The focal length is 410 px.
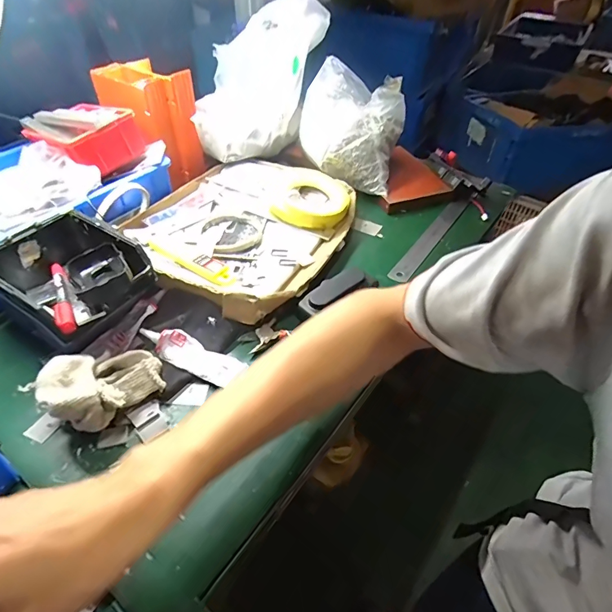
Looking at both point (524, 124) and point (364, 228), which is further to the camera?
point (524, 124)

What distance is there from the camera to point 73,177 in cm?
48.4

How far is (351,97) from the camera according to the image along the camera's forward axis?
631 millimetres

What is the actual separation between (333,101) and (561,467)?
1.00 m

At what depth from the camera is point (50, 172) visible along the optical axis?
480 mm

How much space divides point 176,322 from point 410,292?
26.2 centimetres

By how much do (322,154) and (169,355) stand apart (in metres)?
0.40

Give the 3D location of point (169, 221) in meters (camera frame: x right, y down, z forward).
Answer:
(-0.181, -0.113, 0.541)

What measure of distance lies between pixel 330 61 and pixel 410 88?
1.02m

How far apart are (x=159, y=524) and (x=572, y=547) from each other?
373 millimetres

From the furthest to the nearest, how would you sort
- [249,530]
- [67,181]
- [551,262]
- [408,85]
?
[408,85] > [67,181] > [249,530] > [551,262]

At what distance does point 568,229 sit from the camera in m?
0.23

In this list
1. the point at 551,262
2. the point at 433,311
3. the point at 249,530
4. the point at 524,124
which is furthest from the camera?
the point at 524,124

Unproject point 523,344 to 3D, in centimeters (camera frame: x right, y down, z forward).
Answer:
(13.5, 2.4, 25.1)

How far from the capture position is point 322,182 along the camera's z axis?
0.62 meters

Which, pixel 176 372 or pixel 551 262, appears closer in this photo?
pixel 551 262

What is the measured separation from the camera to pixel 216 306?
0.45 metres

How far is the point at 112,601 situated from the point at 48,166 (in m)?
0.46

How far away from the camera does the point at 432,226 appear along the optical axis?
605 mm

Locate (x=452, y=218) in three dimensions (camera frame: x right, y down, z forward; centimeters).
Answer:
(22.4, -13.4, 62.3)

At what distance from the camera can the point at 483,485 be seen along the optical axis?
1079mm

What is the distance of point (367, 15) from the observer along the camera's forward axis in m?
1.41
